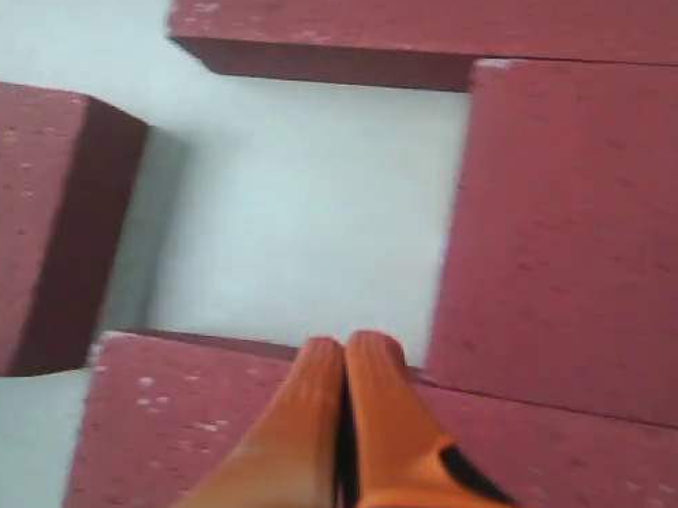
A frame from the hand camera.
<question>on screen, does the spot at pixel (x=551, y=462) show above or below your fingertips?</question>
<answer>Below.</answer>
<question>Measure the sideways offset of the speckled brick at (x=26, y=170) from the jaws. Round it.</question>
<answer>5 inches left.</answer>
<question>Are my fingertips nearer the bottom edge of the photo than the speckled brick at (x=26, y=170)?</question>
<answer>Yes.</answer>
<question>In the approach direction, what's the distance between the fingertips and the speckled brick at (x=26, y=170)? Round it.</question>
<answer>Approx. 7 inches.</answer>
